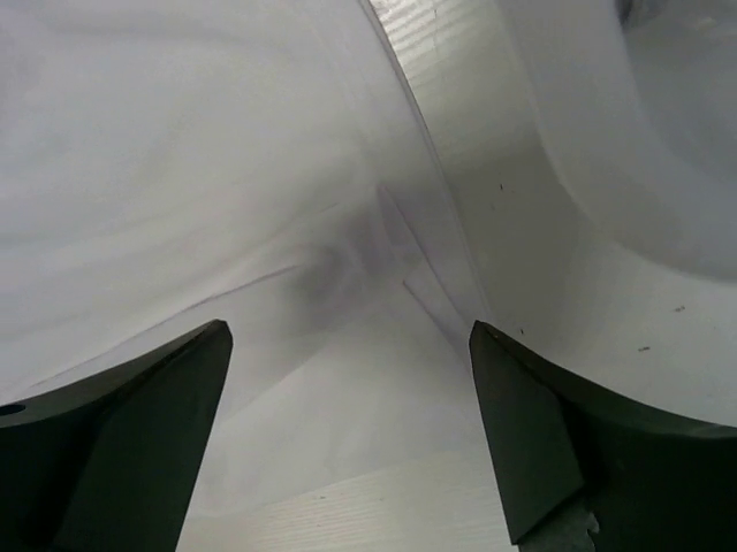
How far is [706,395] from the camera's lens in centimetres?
19.6

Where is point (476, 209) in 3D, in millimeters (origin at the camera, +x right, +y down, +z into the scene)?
(42, -29, 176)

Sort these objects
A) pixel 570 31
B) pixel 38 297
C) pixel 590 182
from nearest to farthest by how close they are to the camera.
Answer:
pixel 570 31, pixel 590 182, pixel 38 297

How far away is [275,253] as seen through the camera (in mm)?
199

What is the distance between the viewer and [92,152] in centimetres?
19.1

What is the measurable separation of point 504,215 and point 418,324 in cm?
6.2

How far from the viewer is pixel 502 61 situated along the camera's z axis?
0.495 feet

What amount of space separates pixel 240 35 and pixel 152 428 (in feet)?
0.447

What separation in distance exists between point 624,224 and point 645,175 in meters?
0.019

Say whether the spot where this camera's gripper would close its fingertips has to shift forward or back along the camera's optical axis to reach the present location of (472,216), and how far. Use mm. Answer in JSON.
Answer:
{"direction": "forward", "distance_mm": 28}

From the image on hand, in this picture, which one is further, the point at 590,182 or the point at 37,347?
the point at 37,347

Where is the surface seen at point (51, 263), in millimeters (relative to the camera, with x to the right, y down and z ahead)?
(-159, -10, 223)

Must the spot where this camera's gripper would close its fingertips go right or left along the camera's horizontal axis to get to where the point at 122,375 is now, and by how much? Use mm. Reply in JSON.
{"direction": "left", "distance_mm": 46}

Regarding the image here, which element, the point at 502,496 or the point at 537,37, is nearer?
the point at 502,496

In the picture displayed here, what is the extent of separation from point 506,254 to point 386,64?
0.280ft

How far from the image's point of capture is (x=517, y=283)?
7.37 inches

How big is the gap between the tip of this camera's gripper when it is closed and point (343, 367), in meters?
0.078

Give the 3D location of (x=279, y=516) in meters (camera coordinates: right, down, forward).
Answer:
(-0.058, 0.151, 0.288)

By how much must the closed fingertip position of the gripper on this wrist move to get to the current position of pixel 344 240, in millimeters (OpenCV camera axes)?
(-4, -34, 42)

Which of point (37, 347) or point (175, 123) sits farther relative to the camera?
point (37, 347)

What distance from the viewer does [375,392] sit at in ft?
0.743

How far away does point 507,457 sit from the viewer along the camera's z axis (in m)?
0.113

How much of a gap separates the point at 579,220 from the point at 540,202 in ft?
0.054

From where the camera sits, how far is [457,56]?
0.152 meters

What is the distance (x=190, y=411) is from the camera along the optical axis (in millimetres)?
117

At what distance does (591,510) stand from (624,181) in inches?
5.09

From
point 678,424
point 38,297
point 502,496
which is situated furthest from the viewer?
point 38,297
